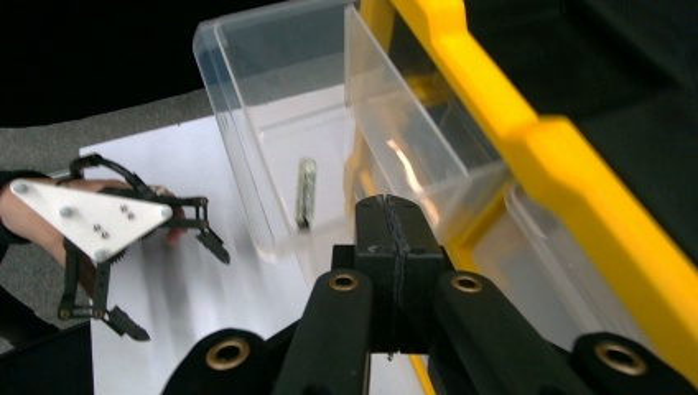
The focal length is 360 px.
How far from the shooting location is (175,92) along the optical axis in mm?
1158

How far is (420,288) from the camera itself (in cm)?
8.1

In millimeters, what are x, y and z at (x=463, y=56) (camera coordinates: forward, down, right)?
(140, -56, 46)

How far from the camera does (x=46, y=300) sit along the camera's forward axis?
3.496 feet

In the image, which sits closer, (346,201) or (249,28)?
(249,28)

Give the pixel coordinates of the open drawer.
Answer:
(280,124)

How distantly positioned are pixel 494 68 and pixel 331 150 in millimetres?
362

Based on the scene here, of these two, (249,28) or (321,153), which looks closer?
(249,28)

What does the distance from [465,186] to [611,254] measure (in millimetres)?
47

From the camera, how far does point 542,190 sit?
11.1cm

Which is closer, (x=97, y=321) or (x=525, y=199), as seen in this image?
(x=525, y=199)

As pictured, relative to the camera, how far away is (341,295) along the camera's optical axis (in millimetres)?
68

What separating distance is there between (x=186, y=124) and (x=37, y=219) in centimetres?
25.1

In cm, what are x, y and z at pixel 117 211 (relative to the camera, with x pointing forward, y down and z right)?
(26.9, 1.0, -17.4)

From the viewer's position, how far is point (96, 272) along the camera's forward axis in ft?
0.988

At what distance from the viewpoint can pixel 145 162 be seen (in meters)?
0.470

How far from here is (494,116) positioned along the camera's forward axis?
124 millimetres
